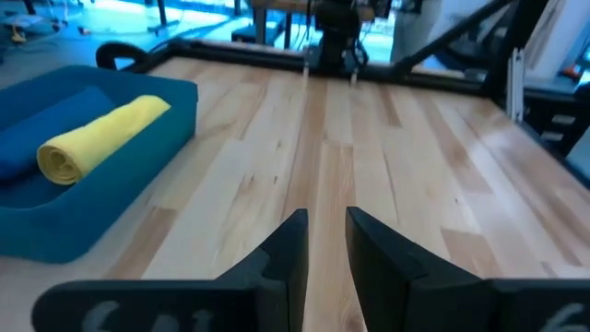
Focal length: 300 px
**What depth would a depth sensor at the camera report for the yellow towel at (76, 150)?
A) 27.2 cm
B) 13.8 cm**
A

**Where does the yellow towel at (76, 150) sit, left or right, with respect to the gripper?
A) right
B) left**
B

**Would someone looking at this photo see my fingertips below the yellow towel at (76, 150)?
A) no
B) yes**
B

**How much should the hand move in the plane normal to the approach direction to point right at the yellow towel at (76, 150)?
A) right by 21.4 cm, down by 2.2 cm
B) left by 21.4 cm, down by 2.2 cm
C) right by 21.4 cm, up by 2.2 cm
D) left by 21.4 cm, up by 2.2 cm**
B

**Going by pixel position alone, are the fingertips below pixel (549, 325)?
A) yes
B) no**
B

